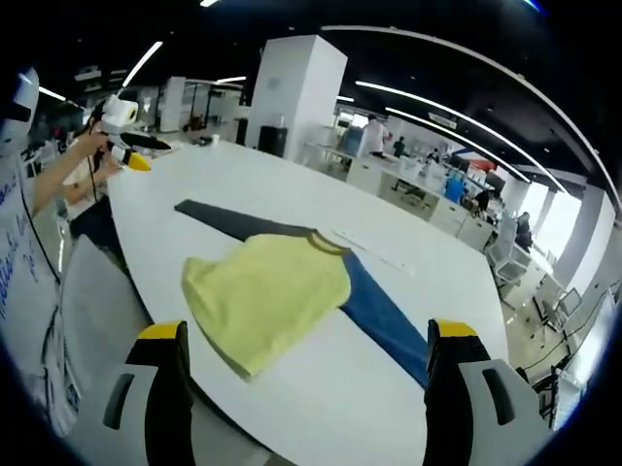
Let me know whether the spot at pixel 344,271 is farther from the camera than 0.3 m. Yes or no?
yes

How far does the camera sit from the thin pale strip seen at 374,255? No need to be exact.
approx. 0.62 m

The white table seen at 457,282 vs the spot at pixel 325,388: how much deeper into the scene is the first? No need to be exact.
approx. 0.33 m

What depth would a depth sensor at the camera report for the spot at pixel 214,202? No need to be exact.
approx. 0.68 m

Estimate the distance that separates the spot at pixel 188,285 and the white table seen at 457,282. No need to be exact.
approx. 0.82 m

